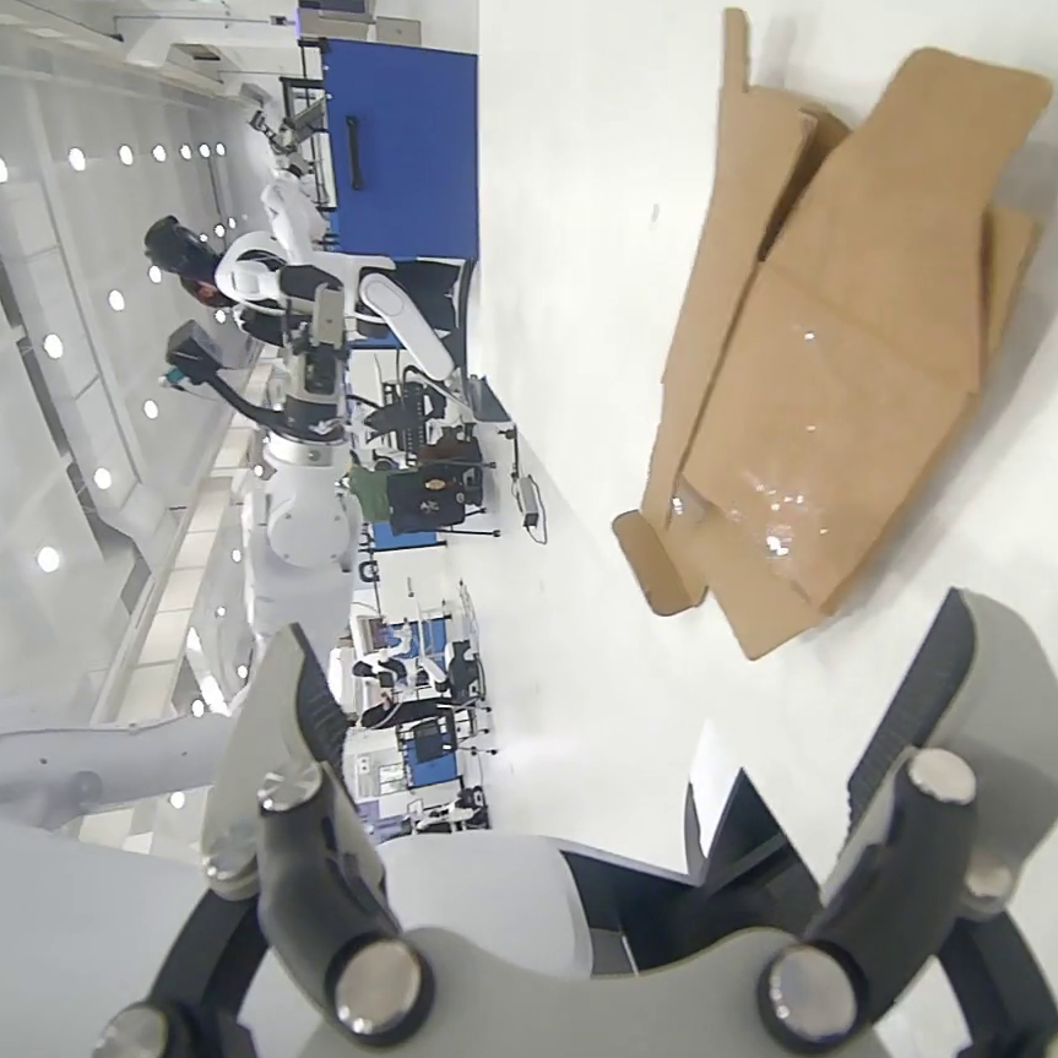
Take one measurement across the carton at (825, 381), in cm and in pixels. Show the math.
Real size: about 16.1 cm
Edge pixels: (768, 652), (891, 78)
Size in the image = sqrt((891 - 768)^2 + (652 - 78)^2) = 587 px
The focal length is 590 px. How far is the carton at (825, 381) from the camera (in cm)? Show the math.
Depth = focal length * real size / size in the image = 590 * 16.1 / 587 = 16.2 cm
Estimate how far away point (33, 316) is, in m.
4.66
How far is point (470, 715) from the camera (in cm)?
560.3
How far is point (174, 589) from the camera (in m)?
5.81
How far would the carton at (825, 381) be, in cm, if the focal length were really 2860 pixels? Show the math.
Depth = focal length * real size / size in the image = 2860 * 16.1 / 587 = 78.4 cm
